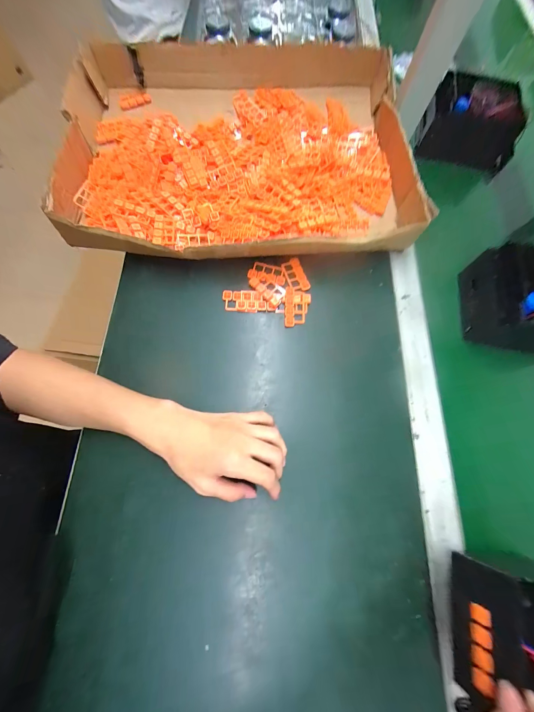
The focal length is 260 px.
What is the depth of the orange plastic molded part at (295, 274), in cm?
37.6
